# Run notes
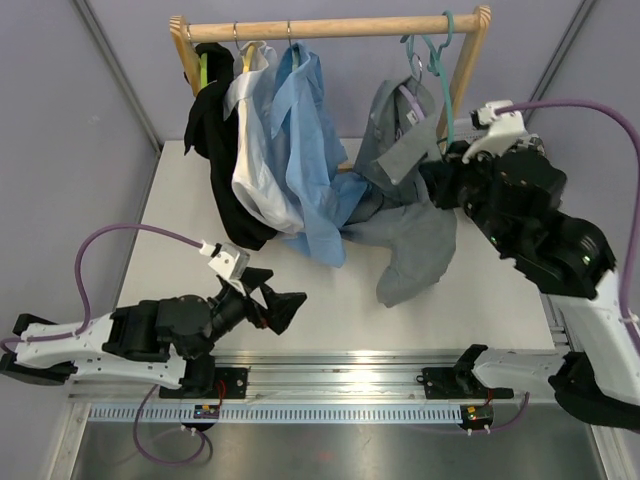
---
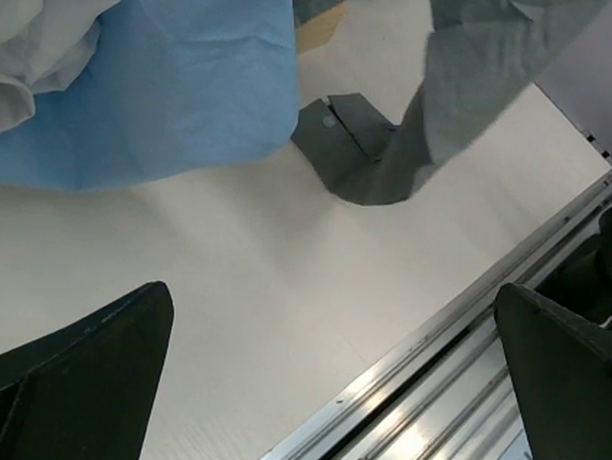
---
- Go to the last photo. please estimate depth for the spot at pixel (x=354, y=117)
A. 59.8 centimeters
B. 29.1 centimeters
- A. 59.8 centimeters
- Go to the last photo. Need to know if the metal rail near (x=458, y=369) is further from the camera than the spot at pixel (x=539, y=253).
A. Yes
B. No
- B. No
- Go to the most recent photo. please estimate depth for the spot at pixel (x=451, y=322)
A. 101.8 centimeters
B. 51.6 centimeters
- B. 51.6 centimeters
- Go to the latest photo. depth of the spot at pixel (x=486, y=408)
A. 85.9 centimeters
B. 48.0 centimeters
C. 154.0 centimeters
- B. 48.0 centimeters
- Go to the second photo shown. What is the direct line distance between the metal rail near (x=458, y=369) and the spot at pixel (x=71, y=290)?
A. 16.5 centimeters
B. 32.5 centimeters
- B. 32.5 centimeters
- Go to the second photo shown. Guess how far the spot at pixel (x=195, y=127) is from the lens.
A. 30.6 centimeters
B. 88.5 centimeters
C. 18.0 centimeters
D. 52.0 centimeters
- A. 30.6 centimeters
